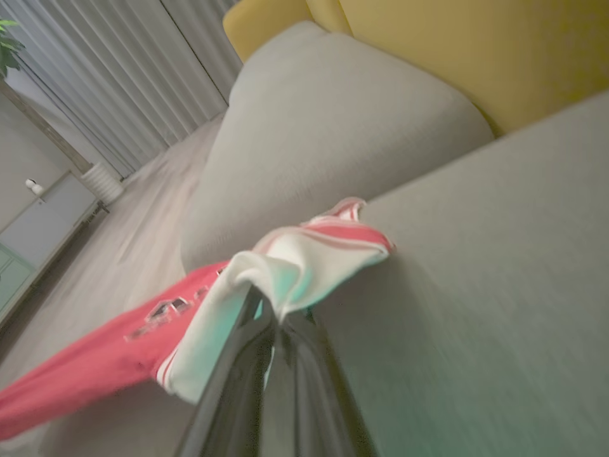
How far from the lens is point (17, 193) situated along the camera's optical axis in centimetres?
244.4

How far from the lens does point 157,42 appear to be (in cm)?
311.8

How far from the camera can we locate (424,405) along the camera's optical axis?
0.16 metres

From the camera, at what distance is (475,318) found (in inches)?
7.21

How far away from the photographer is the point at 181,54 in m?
3.21

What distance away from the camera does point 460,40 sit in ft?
1.63

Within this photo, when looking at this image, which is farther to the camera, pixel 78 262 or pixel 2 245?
pixel 78 262

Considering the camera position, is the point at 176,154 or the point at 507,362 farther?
the point at 176,154

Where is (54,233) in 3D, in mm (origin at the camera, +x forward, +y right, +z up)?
(2248, -1944, -35)

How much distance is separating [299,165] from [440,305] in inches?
14.90

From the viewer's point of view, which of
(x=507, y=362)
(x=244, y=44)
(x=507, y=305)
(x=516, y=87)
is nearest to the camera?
(x=507, y=362)

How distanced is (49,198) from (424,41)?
2.85 m

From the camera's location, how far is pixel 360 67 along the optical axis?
741 mm

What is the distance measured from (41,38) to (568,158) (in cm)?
426.1

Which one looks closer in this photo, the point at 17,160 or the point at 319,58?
the point at 319,58

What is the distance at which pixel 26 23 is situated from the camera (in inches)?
110.94

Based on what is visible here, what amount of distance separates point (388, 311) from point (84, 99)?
419.5 centimetres

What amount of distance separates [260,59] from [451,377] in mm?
2000

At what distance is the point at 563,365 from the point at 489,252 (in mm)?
80

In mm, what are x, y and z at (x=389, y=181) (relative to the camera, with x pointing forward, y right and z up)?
(484, 124, 69)

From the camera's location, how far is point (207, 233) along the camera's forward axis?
560 millimetres

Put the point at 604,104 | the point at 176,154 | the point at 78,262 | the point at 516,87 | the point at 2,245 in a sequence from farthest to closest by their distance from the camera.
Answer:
1. the point at 176,154
2. the point at 78,262
3. the point at 2,245
4. the point at 516,87
5. the point at 604,104

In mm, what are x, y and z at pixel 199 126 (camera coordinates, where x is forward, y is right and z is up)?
(3644, -1228, 1187)
